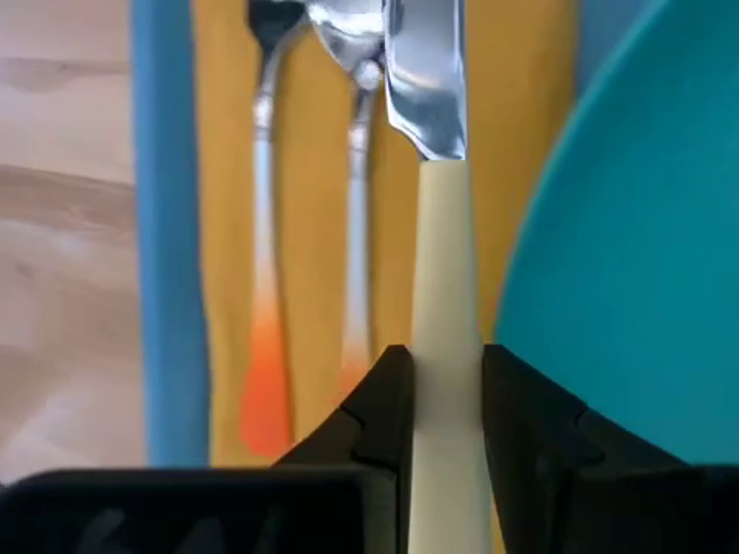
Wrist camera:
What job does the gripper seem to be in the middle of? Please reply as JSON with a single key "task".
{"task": "setting the table by placing or picking up a knife"}
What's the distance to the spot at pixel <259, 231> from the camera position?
0.16 metres.
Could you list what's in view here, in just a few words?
Knife, two other utensils, yellow napkin, blue cloth, teal plate, wooden table, black gripper
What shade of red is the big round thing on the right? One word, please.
Teal
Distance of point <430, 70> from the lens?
0.10 metres.
